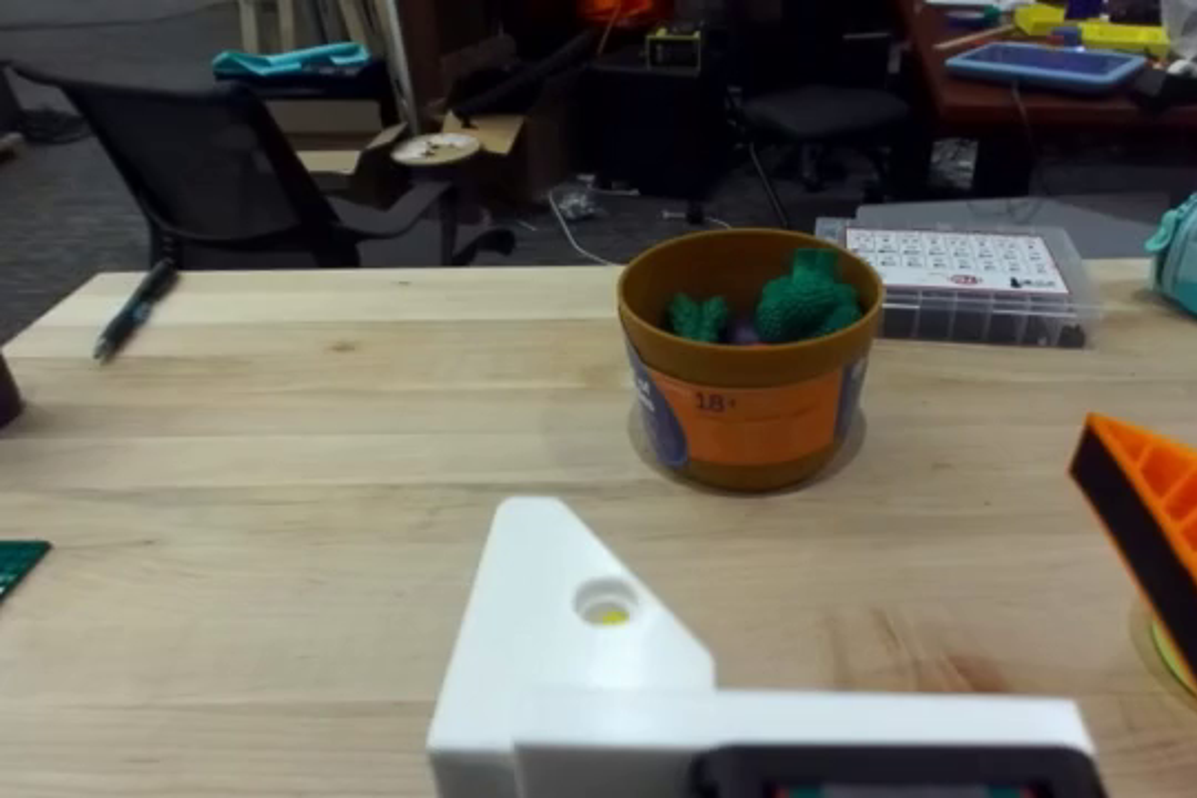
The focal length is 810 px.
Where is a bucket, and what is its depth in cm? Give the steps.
Pixel: (745, 406)
Endpoints: (630, 361), (865, 361)
Size in the image = 865 - 630 = 235 px
Physical size ≈ 11.8 cm
Depth = focal length · physical size / size in the image = 810 · 11.8 / 235 = 40.7 cm
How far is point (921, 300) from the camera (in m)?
0.551
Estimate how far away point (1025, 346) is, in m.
0.560
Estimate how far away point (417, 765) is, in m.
0.314
